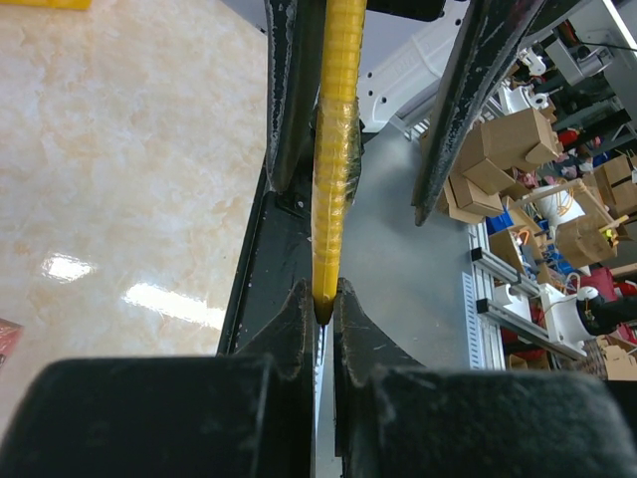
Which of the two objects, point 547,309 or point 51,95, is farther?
point 547,309

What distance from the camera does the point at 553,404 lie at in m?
0.031

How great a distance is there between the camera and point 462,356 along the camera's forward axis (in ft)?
2.347

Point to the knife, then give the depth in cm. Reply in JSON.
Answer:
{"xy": [333, 149], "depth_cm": 10.1}

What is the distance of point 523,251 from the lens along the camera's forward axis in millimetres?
2658

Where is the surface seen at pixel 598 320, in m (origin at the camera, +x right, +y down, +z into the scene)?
(0.626, 0.183, 0.875)

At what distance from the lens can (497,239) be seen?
8.365 ft

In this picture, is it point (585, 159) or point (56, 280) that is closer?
point (56, 280)

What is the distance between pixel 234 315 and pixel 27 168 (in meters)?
0.259

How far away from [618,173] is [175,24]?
4397mm

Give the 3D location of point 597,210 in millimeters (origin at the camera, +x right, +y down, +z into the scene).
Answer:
(1990, -210, 2793)

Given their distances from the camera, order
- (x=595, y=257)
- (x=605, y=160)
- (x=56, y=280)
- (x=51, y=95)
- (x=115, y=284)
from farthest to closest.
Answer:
(x=605, y=160), (x=595, y=257), (x=51, y=95), (x=115, y=284), (x=56, y=280)

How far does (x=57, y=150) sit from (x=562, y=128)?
16.075ft

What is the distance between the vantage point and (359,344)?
85 mm

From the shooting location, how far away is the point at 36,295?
13.64 inches

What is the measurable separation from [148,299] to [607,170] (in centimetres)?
461.9

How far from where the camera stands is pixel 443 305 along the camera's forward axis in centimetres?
73.3

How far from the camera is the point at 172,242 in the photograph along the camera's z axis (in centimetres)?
44.7
